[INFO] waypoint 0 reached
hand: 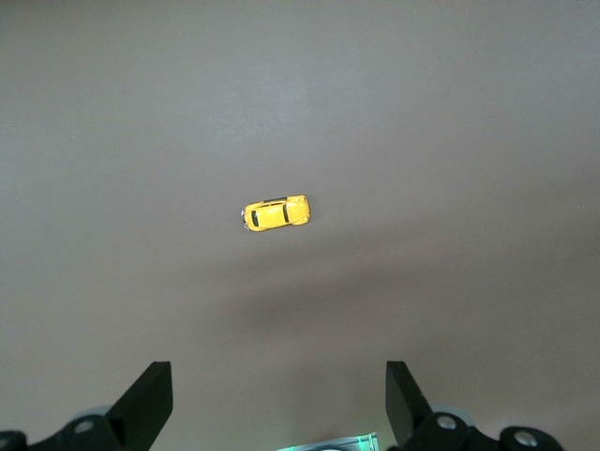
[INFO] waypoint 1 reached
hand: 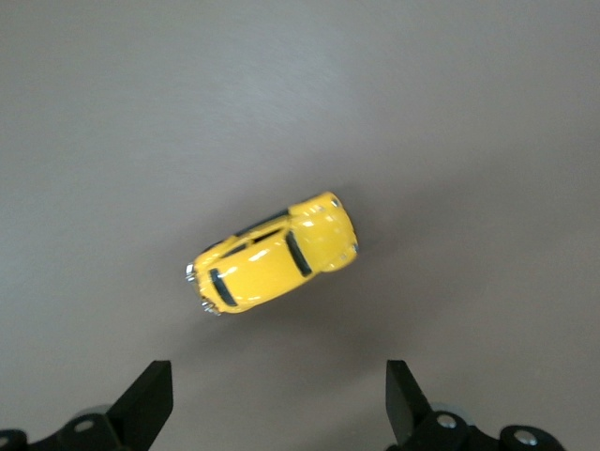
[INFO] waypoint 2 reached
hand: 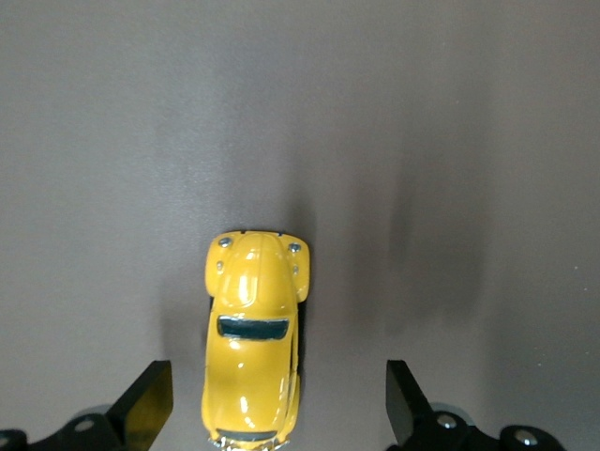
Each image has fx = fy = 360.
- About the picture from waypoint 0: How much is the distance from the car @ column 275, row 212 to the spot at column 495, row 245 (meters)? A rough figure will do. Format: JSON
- {"value_m": 0.38}
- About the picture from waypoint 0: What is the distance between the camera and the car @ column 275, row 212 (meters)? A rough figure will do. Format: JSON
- {"value_m": 0.58}
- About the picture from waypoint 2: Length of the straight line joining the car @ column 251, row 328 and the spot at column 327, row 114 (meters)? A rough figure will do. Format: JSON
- {"value_m": 0.10}
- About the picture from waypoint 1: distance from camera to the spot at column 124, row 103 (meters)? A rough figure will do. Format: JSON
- {"value_m": 0.22}
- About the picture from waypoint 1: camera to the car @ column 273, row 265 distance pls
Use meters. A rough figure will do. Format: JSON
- {"value_m": 0.21}
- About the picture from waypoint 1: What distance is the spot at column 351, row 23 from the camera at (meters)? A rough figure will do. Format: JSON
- {"value_m": 0.22}
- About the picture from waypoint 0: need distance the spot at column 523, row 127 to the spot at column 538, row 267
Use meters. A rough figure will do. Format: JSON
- {"value_m": 0.24}
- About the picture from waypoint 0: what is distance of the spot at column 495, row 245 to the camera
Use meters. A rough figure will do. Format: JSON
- {"value_m": 0.62}
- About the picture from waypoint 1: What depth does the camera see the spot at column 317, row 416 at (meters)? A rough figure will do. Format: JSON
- {"value_m": 0.27}
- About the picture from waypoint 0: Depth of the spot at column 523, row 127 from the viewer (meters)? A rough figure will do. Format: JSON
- {"value_m": 0.59}
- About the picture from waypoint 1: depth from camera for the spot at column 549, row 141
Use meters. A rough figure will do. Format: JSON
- {"value_m": 0.24}
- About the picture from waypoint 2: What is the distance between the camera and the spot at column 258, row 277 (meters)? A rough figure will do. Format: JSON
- {"value_m": 0.16}
